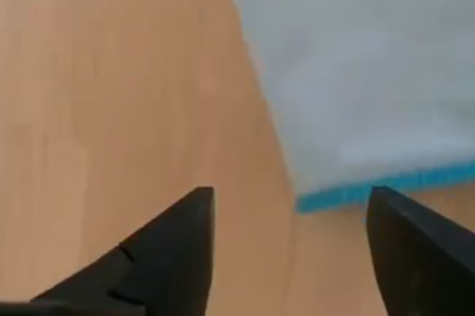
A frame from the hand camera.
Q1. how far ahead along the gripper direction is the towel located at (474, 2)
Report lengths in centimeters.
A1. 5.2

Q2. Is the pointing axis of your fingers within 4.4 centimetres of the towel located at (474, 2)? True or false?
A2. false

